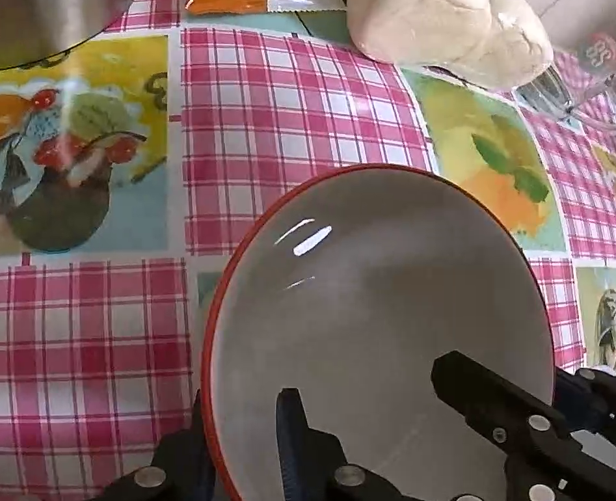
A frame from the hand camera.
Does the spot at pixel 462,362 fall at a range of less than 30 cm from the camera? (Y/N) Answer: Y
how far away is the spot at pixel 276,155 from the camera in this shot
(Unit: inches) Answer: about 6.6 in
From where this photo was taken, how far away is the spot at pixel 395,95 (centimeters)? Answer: about 20.6 cm
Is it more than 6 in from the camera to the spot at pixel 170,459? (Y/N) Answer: N
